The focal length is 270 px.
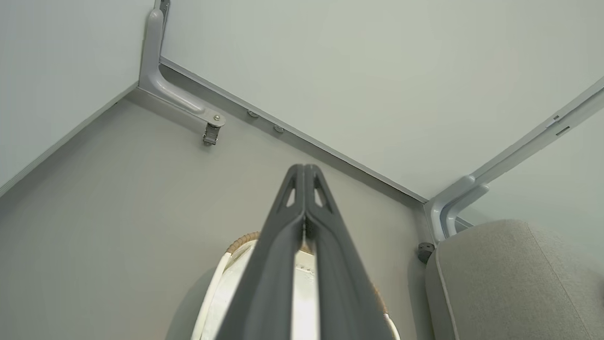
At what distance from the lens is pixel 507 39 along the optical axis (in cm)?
54.5

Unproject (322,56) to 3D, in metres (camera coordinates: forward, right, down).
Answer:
(0.615, 0.049, -0.267)

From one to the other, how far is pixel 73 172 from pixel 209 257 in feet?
0.982

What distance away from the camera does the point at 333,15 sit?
0.552 metres

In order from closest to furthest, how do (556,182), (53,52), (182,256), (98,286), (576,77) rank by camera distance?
(53,52) < (98,286) < (182,256) < (576,77) < (556,182)

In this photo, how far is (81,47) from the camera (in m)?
0.352

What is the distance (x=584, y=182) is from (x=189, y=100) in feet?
3.718

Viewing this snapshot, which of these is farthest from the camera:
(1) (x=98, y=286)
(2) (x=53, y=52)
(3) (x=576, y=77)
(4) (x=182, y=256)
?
(3) (x=576, y=77)

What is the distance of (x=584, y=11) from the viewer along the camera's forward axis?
0.490 m

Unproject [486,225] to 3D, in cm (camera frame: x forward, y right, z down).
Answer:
(61.9, 42.7, 12.8)

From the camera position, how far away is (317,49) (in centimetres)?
60.6

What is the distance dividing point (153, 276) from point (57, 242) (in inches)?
6.18

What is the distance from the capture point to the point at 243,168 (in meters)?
0.685

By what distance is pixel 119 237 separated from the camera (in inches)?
17.87

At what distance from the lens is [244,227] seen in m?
0.587

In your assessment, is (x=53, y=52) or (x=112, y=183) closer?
(x=53, y=52)

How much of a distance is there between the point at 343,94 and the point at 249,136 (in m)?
0.291

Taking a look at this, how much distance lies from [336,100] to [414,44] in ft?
0.716

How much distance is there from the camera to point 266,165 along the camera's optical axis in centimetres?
73.5

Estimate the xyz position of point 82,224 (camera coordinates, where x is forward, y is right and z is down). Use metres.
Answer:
(0.436, -0.370, 0.092)

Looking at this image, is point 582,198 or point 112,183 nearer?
point 112,183

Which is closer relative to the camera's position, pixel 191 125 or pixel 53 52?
pixel 53 52

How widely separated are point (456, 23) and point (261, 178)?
1.835 ft
